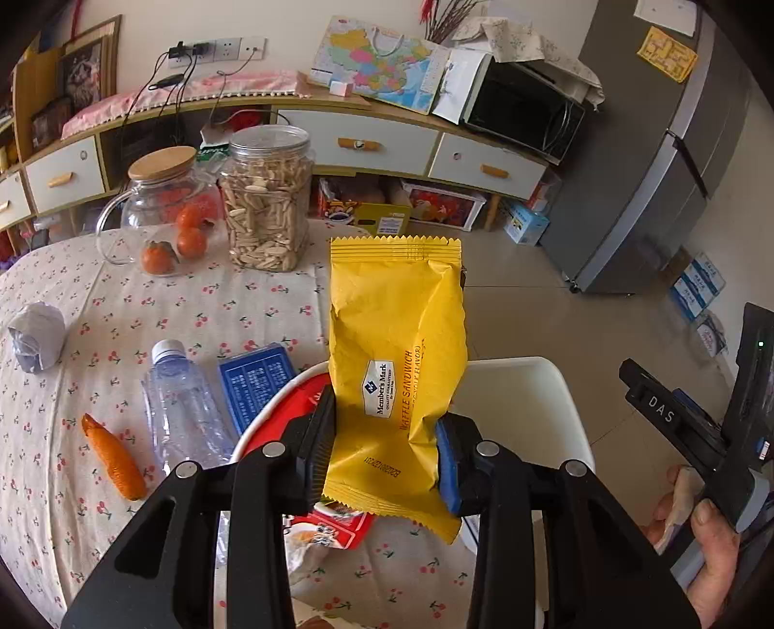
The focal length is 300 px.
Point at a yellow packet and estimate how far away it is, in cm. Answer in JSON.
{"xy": [399, 350], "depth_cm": 10.3}
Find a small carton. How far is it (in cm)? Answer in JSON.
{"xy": [525, 226], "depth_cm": 114.3}
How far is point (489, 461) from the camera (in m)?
0.071
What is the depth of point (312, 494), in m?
0.068
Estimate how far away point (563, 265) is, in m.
1.105
